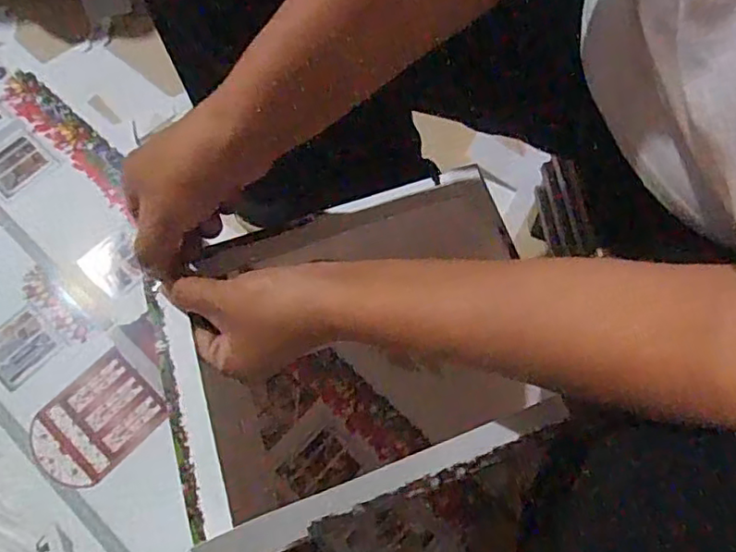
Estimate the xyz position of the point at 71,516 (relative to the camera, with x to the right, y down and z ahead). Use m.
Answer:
(-0.315, 0.256, 0.632)

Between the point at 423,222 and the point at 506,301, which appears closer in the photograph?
the point at 506,301

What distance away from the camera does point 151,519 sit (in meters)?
0.622

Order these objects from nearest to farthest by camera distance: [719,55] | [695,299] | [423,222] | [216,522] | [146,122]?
[719,55] → [695,299] → [216,522] → [423,222] → [146,122]

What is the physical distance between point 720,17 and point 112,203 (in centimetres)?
71.3

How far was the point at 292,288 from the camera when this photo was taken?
34.4 cm

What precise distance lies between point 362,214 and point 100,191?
495 mm

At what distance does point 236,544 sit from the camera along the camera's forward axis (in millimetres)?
331

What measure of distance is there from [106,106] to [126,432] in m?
0.458

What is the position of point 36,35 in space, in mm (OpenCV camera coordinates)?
(-484, -351, 876)

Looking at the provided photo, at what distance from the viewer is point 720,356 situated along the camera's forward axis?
26.6 cm

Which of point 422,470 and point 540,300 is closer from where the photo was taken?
point 540,300

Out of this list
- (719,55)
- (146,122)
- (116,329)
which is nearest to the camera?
(719,55)

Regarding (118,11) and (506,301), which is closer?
(506,301)

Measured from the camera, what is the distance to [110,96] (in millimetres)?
841

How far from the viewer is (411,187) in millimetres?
432

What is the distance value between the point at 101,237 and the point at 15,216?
0.121 metres

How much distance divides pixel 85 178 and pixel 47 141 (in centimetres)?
8.8

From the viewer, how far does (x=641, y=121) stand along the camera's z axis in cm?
35.8

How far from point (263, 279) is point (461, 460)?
0.162 metres

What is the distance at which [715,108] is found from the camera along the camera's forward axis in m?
0.229

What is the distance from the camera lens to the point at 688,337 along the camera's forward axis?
0.275 m

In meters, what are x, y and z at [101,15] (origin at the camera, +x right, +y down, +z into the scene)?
(-0.398, -0.389, 0.894)
